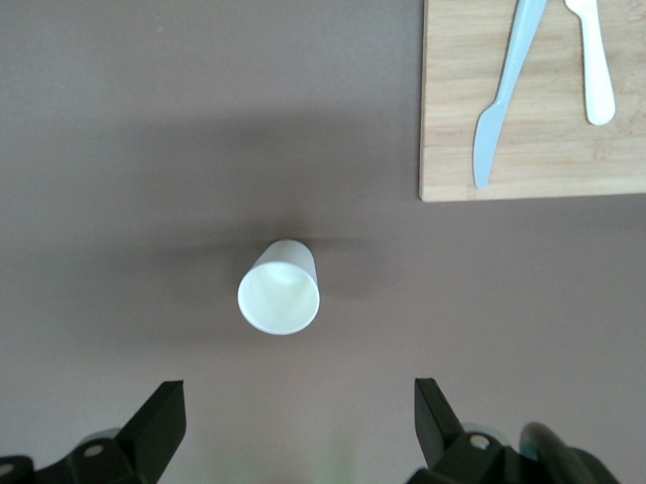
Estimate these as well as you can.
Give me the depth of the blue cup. no blue cup in view
Where in the image do you see the cup, and how far from the camera (in cm)? (x=280, y=287), 41.9 cm
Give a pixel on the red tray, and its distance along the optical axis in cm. not in frame
Depth reading at pixel (x=27, y=360)? 49.4 cm
what depth is pixel (x=124, y=109) at 37.6 cm
